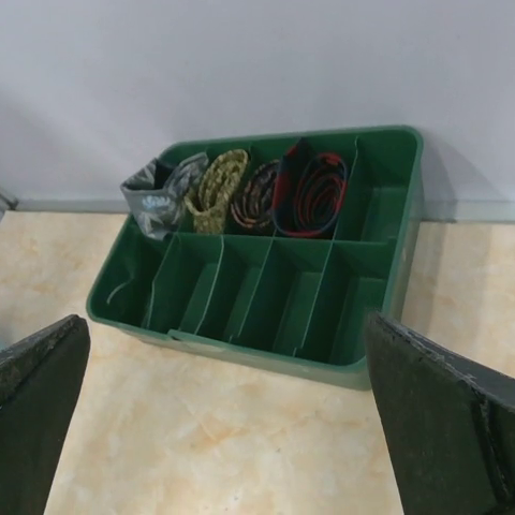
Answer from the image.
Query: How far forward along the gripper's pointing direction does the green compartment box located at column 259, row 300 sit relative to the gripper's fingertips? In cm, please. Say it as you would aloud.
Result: Sixteen centimetres.
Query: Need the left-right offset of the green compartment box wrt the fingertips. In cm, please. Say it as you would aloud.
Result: Two centimetres right.
